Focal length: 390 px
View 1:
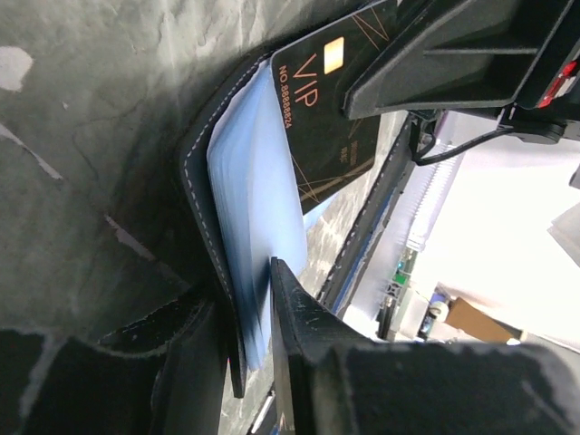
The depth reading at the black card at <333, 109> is 155mm.
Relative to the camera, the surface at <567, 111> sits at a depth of 373mm.
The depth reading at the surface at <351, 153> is 184mm.
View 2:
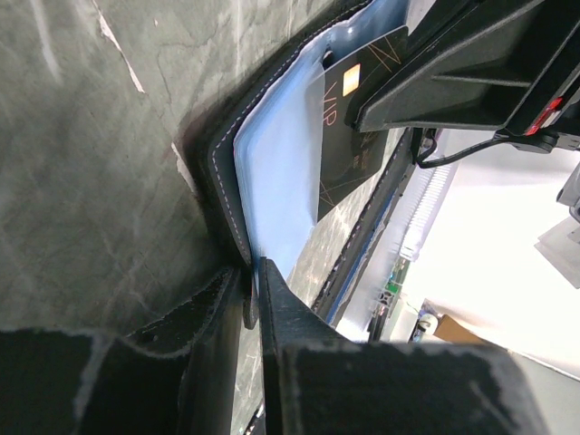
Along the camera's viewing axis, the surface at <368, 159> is 206mm out.
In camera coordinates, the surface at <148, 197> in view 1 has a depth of 99mm.
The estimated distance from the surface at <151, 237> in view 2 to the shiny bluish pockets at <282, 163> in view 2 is 53mm.
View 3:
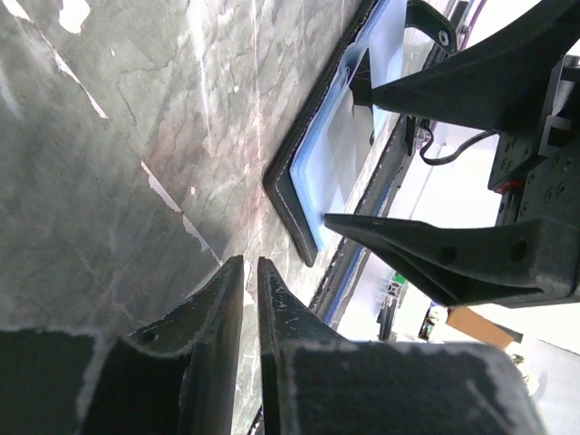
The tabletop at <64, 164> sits 81mm from the camera.
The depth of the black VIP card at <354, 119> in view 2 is 171mm.
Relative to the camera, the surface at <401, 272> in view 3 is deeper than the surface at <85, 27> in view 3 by 137mm.
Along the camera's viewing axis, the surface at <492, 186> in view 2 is 1316mm out.
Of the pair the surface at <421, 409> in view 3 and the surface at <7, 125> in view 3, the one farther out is the surface at <7, 125> in view 3.
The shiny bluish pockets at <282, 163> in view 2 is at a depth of 135mm.
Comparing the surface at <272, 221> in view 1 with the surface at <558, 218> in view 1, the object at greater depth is the surface at <558, 218> in view 1.
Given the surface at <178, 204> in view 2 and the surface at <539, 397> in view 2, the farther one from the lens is the surface at <539, 397> in view 2.
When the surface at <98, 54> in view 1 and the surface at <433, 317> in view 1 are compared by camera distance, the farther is the surface at <433, 317> in view 1.
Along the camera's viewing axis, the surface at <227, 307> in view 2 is 98mm out.
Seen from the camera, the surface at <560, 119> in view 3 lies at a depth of 178mm.
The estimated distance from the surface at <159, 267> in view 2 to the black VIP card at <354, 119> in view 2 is 106mm.
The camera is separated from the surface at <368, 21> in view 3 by 198mm.
